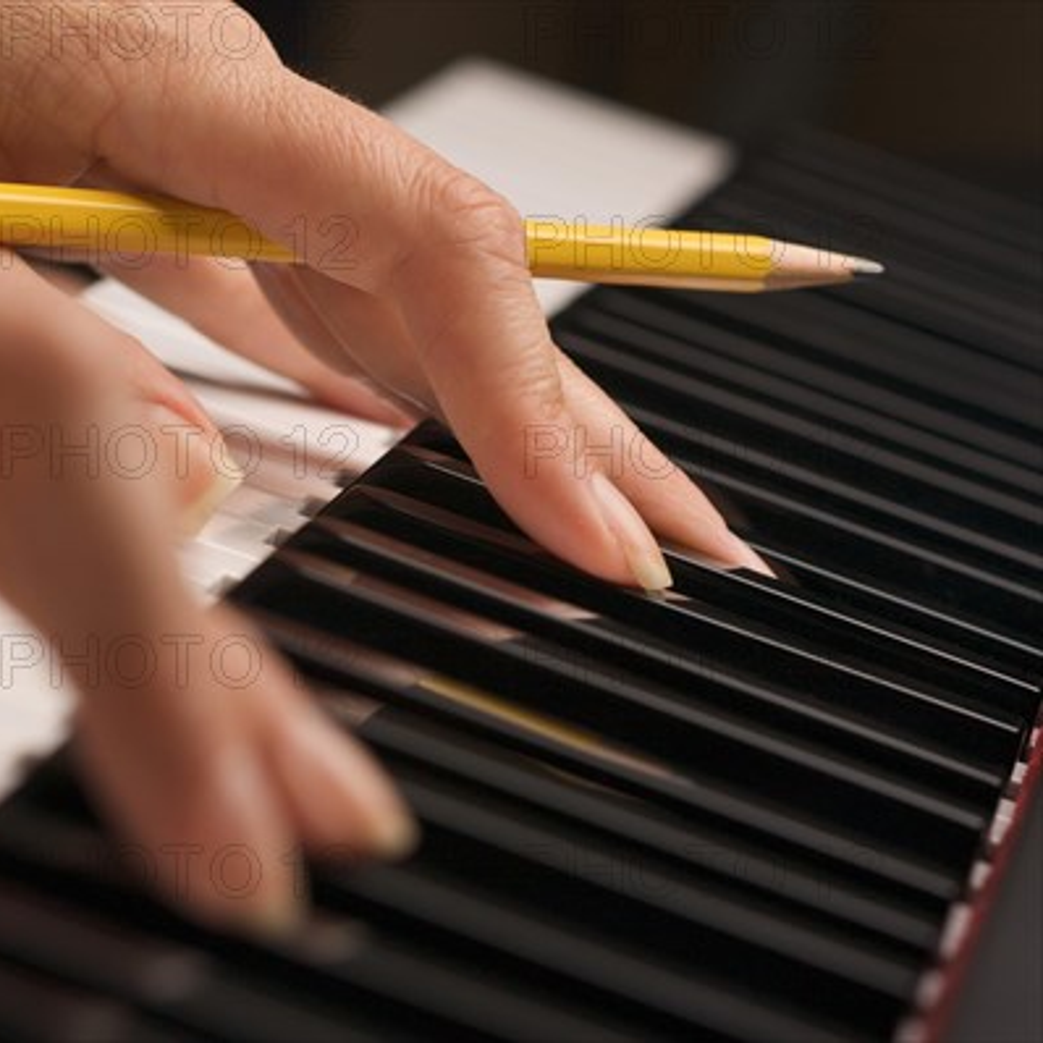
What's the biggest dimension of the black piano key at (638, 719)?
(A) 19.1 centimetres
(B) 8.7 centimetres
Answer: B
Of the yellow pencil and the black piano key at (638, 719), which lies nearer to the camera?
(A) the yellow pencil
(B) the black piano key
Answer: B
